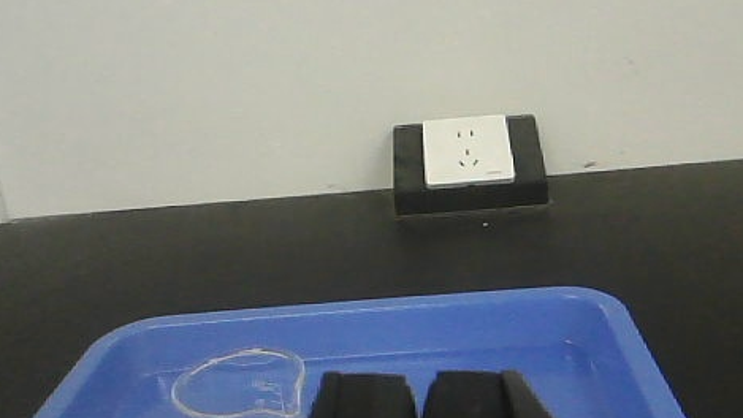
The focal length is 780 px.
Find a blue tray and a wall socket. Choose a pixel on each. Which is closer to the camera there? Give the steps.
Blue tray: pixel (388, 311), depth ≈ 50.1 cm
Wall socket: pixel (469, 151), depth ≈ 77.0 cm
Compare the depths: 50.1 < 77.0
Closer to the camera: blue tray
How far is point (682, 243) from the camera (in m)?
0.641
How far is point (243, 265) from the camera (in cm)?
67.4
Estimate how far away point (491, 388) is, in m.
0.107
